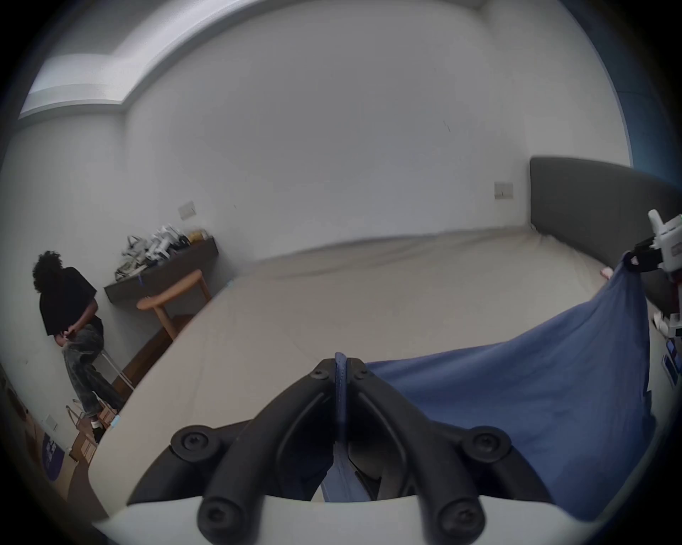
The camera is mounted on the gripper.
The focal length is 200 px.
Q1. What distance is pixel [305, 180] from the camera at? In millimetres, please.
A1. 1067 mm

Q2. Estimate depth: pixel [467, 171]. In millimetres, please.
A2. 963 mm

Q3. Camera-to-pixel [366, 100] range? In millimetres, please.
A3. 843 mm

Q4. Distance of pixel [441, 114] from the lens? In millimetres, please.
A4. 833 mm

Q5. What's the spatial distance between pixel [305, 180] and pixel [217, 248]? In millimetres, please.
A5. 810 mm

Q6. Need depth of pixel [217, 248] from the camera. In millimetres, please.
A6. 1285 mm

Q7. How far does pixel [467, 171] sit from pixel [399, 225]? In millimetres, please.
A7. 567 mm

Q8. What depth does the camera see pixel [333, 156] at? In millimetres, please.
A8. 1000 mm

